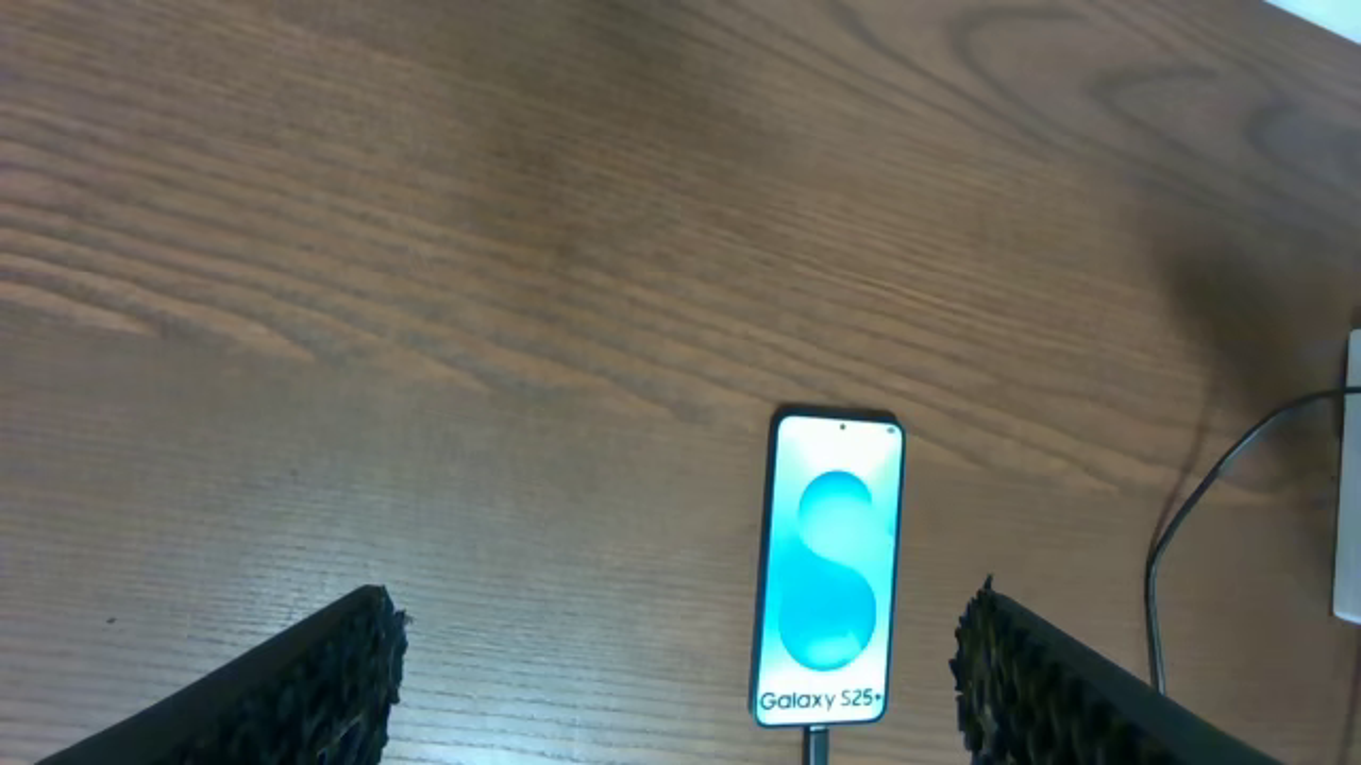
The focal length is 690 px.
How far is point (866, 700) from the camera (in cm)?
35.3
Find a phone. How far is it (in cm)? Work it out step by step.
Location: (834, 464)
Edge pixels: (816, 723), (838, 411)
Size in the image = √((838 - 816)² + (723 - 411)²) = 313 px
True size ≈ 15.7 cm
Depth = focal length × true size / size in the image = 690 × 15.7 / 313 = 34.6 cm
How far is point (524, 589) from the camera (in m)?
0.315
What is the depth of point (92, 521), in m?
0.267
